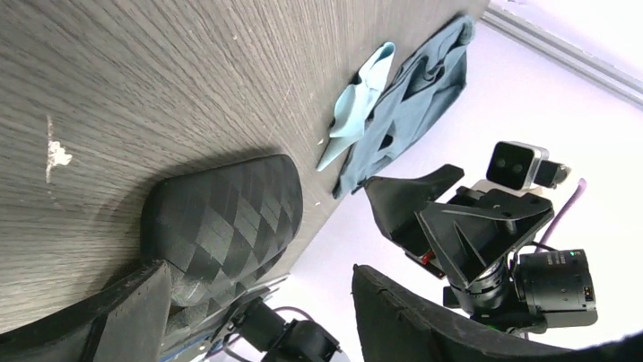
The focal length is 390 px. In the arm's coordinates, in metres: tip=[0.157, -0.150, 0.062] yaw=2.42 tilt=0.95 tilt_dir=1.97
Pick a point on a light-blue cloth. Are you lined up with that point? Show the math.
Light-blue cloth: pixel (360, 96)
Spot straight below the gripper: (172, 195)
Offset right in the image ~ 0.182 m
Offset up in the image ~ -0.124 m (measured in the arm's xy plane; from this camera angle, the point appears above the landing spot)
Image right, in the arm's axes = (cos(yaw), sin(yaw)) = (cos(2.42), sin(2.42)) = (-0.751, 0.661)
Image up, in the arm's axes = (-sin(yaw), cos(yaw)) = (-0.661, -0.751)
Move = offset right * image right + offset up * image up = 0.182 * (-0.751, 0.661) + (-0.124) * (-0.661, -0.751) = (-0.055, 0.213) m
New position = tip + move = (0.157, -0.150) + (-0.055, 0.213) = (0.102, 0.063) m
Length of the move = sqrt((-0.055)**2 + 0.213**2) = 0.220 m
Lined up (within 0.02 m)? 0.220 >= 0.02, so no
